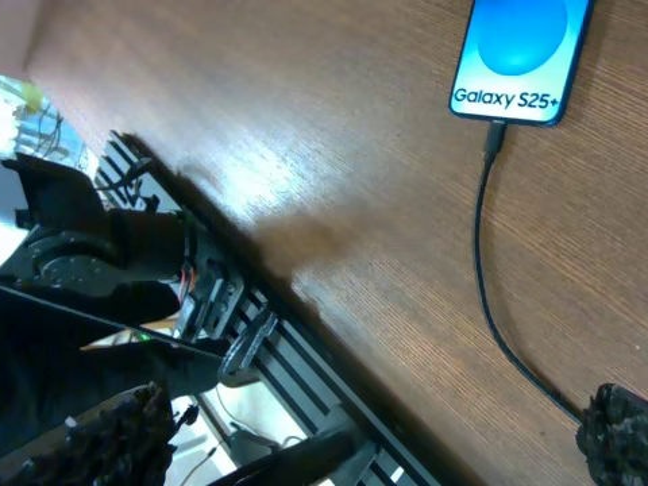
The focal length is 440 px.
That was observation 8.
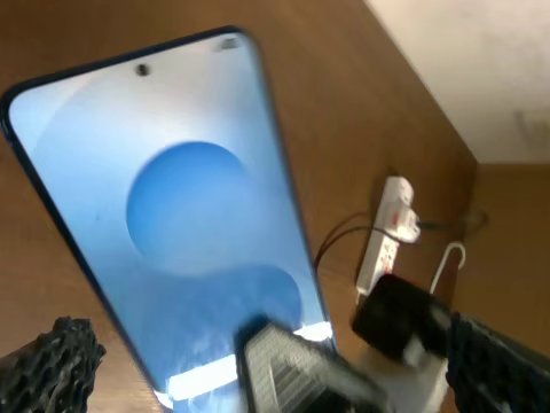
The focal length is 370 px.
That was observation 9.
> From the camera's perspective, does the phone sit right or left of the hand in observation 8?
Right
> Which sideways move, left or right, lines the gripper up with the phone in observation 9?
Left
